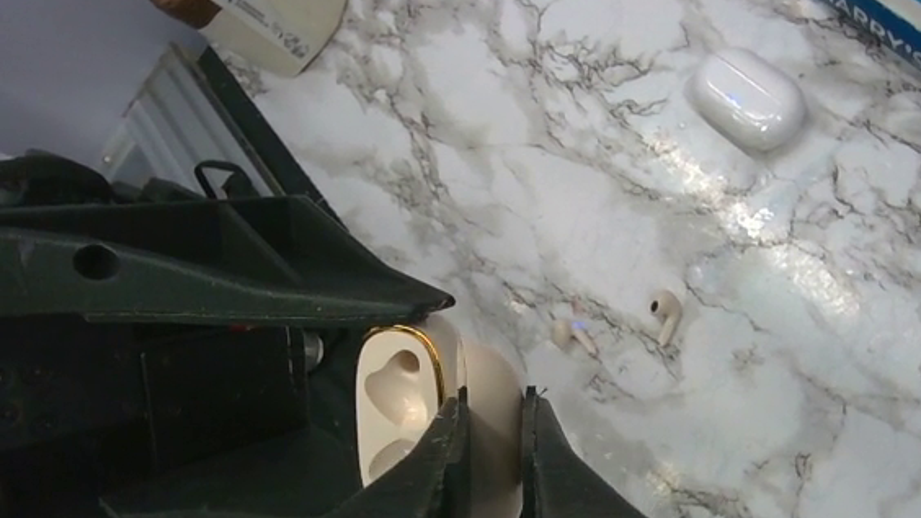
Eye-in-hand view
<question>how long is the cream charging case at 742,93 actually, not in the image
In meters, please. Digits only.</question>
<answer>0.065</answer>
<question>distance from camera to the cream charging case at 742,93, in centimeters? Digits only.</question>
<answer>34.4</answer>
